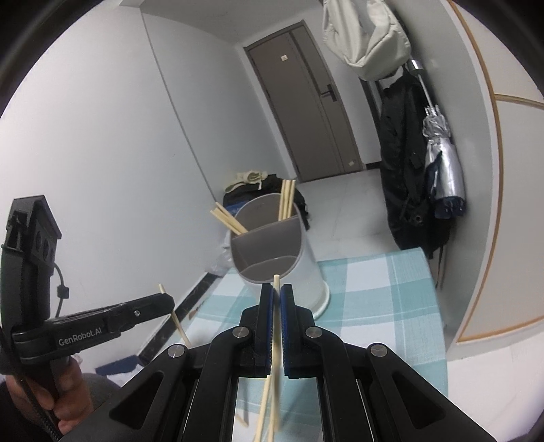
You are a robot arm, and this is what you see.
Query: If I drew a straight line from the surface at (214, 164) to the surface at (409, 204), how long would it be? Tell me briefly.
Result: I'd say 1.41 m.
Query: Estimate how far from the lens the surface at (235, 158) is. Tell me briefly.
Result: That's 1.72 m.
Query: Do you think the surface at (214, 125) or the surface at (237, 63) is closer to the camera? Tell me briefly.
Result: The surface at (214, 125) is closer.
Query: is the camera less than 3 m away from the surface at (217, 257)
Return a boolean.
Result: True
Query: For this image, determine the depth of the surface at (214, 164). Tell me briefly.
Result: 1.48 m.
Query: Quick check: how far is the surface at (217, 257) from the surface at (296, 226)? Tell me briefly.
Result: Roughly 1.16 m in a straight line.
